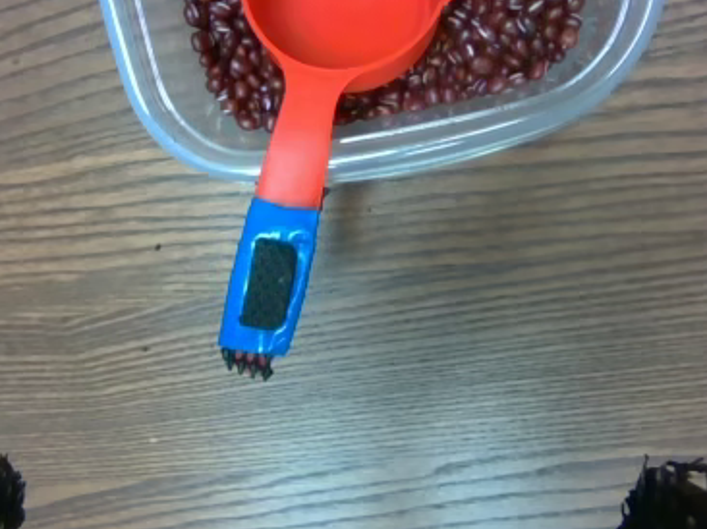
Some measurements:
Compute the lateral displacement of the orange scoop at (342,2) from the center of the fingertips. Report lengths in millimeters.
Right 4 mm.

What vertical offset, in the gripper frame, lies between the orange scoop at (342,2) and the gripper's approach axis?
1) down 66 mm 2) up 66 mm
2)

